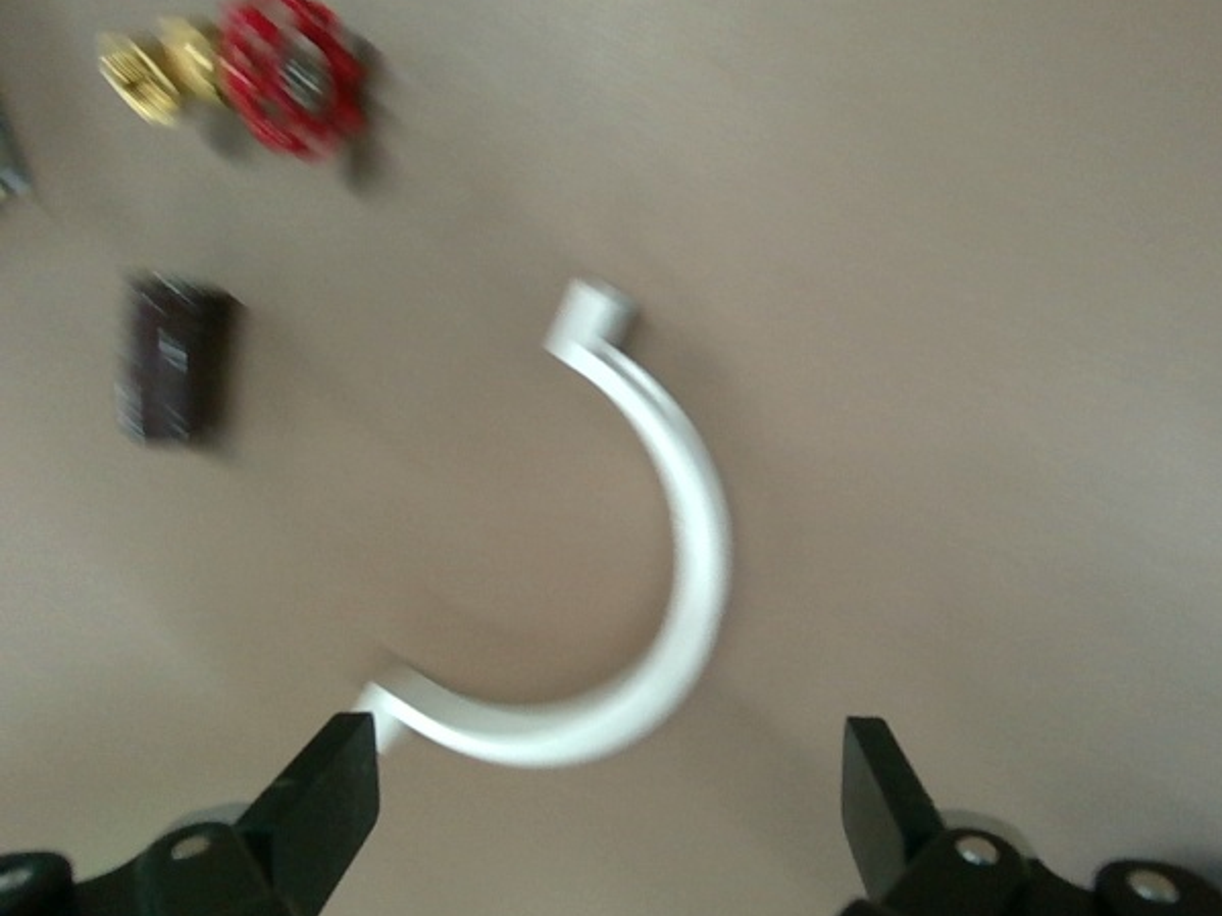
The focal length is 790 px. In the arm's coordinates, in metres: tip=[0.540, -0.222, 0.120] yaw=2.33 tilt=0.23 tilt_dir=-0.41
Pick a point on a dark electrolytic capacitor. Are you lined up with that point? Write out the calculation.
Dark electrolytic capacitor: pixel (178, 319)
Going straight down, the gripper lands at: (692, 593)
Gap right in the image ~ -0.192 m
Gap up in the image ~ 0.094 m
Image right, in the arm's axes = (cos(yaw), sin(yaw)) = (cos(2.33), sin(2.33)) = (-0.688, 0.725)
Image up, in the arm's axes = (-sin(yaw), cos(yaw)) = (-0.725, -0.688)
Move = gap right * image right + gap up * image up = -0.192 * (-0.688, 0.725) + 0.094 * (-0.725, -0.688) = (0.064, -0.204) m
Goal = tip + move = (0.540, -0.222) + (0.064, -0.204) = (0.604, -0.426) m
Length of the move = sqrt(0.064**2 + (-0.204)**2) = 0.214 m
Lined up (within 0.02 m)? 0.214 >= 0.02, so no
